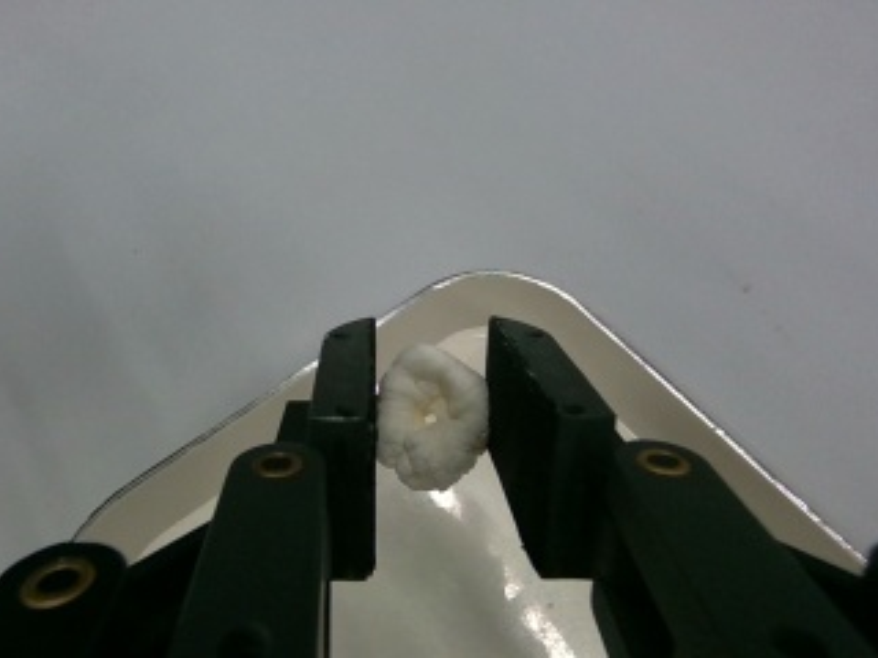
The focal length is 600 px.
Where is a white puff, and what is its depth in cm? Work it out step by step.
Pixel: (432, 404)
Edges: (433, 346), (433, 486)
Apparent size = 486 - 346 = 140 px
Physical size ≈ 2.0 cm
Distance from the camera = focal length * physical size / apparent size = 600 * 2.0 / 140 = 8.6 cm
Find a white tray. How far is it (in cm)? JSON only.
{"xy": [456, 599], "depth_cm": 13.8}
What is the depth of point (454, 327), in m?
0.173
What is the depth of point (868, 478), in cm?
14.6
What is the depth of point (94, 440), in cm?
17.0
